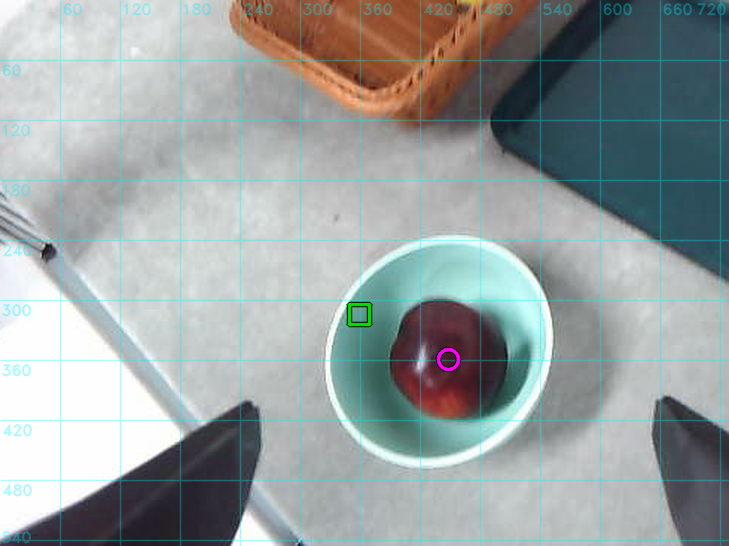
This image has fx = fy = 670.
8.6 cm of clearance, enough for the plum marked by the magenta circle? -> yes
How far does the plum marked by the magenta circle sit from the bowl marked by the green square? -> 6.9 cm
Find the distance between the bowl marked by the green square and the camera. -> 37.9 cm
